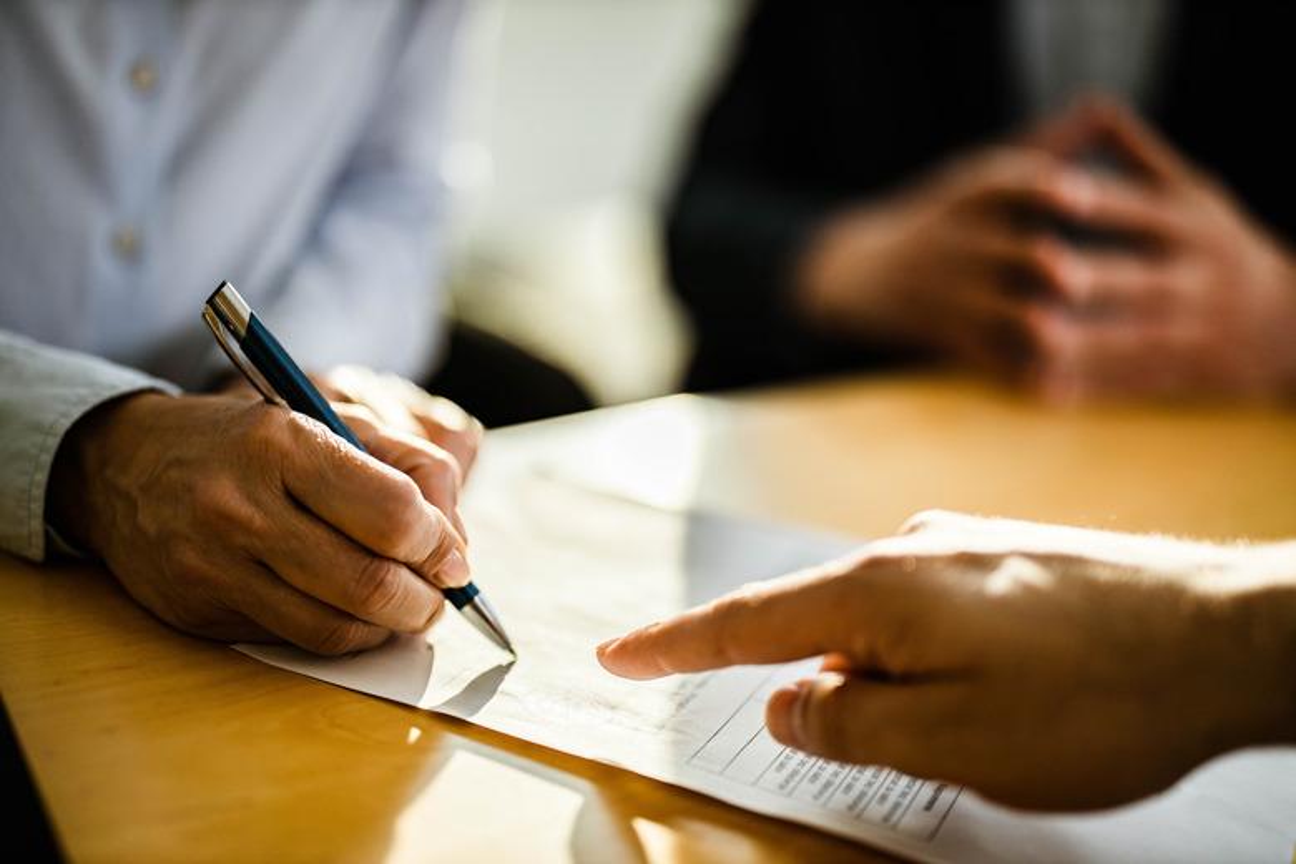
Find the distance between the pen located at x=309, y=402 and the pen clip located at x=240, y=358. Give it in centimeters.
About 2.3 centimeters

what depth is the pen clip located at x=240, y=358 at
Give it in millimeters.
About 404 millimeters

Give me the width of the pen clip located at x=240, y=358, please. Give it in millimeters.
About 4 millimeters

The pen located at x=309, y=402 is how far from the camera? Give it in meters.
About 0.407 meters

